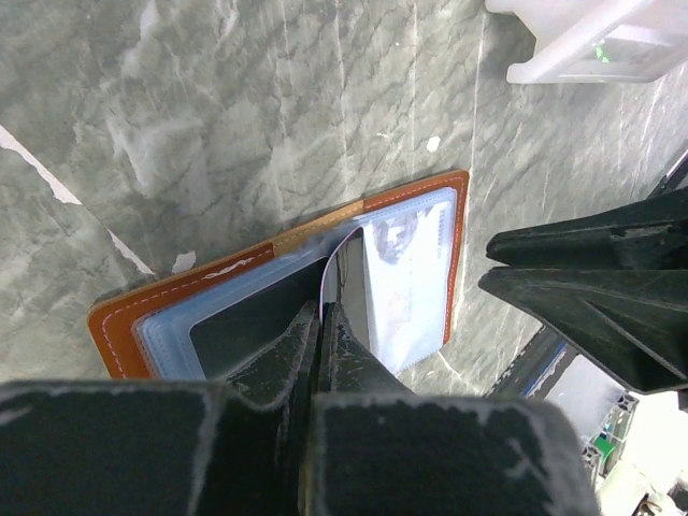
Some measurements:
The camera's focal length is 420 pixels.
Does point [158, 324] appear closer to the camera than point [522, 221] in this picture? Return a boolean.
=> true
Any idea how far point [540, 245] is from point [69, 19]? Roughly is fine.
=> 170mm
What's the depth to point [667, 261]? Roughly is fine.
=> 159mm
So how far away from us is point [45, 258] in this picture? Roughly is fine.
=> 105mm
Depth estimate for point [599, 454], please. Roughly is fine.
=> 761mm
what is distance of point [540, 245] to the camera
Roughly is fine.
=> 173mm
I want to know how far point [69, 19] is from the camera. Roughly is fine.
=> 91mm
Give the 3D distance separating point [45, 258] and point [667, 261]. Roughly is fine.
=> 206mm
